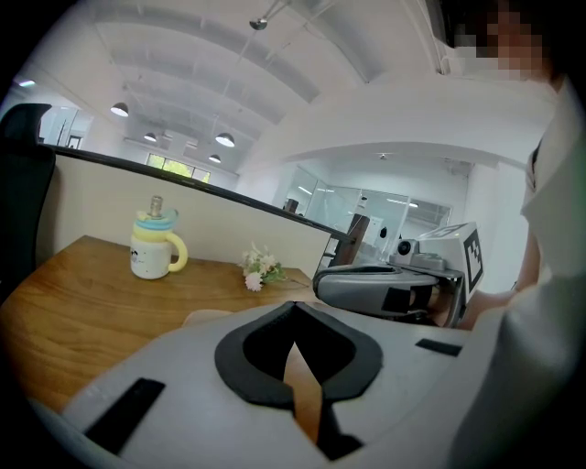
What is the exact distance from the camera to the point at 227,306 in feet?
1.053

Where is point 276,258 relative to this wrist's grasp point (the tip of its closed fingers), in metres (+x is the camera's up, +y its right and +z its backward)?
(-0.079, -0.102, -0.604)

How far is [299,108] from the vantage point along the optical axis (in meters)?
2.664

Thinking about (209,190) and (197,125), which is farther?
(197,125)

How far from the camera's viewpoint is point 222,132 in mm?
3884

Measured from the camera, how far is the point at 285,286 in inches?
21.29

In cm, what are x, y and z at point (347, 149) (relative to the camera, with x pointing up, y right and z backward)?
(120.3, 76.6, -172.8)

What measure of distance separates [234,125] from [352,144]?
13.578ft

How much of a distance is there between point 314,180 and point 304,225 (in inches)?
139.65

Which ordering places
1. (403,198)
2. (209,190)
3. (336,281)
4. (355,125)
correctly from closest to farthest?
(336,281)
(209,190)
(355,125)
(403,198)

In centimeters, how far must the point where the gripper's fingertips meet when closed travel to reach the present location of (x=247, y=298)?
34.6

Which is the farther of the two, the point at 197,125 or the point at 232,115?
the point at 197,125

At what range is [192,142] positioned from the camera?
13.281 feet

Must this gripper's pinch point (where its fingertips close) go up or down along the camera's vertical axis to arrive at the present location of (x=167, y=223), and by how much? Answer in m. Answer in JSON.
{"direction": "up", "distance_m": 0.081}

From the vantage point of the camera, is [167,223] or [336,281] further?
[167,223]

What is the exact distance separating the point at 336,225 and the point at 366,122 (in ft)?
8.598

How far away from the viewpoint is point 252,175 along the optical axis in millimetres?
4256

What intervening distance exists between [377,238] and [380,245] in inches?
7.01

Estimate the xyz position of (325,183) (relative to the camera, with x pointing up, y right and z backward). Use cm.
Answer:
(154.0, 97.2, -405.4)

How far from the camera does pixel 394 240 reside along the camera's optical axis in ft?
8.470

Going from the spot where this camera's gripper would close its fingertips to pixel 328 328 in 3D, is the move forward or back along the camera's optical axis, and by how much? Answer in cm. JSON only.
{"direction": "back", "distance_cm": 4.1}

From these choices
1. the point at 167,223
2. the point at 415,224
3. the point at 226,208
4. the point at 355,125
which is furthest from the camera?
the point at 415,224

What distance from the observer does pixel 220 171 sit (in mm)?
4942

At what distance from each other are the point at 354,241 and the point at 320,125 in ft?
6.917

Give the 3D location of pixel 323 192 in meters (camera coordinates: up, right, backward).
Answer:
(1.252, 0.912, -4.084)

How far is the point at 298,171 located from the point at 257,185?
125.7cm

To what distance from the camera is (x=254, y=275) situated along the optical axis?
435 millimetres
